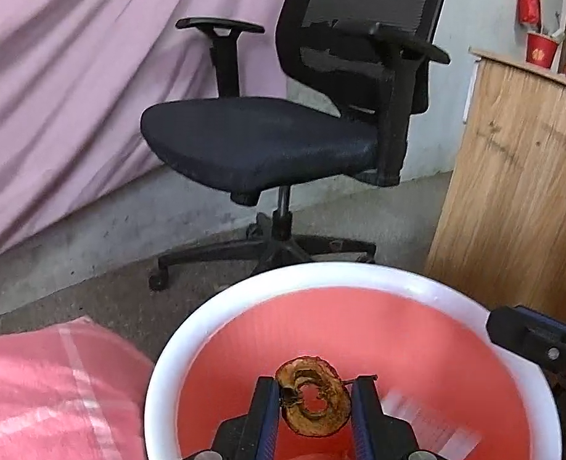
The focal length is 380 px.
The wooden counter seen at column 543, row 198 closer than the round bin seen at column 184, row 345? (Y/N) N.
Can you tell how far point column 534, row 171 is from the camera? About 21.0 in.
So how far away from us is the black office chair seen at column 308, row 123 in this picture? About 27.2 in.
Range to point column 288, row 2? About 33.3 in.
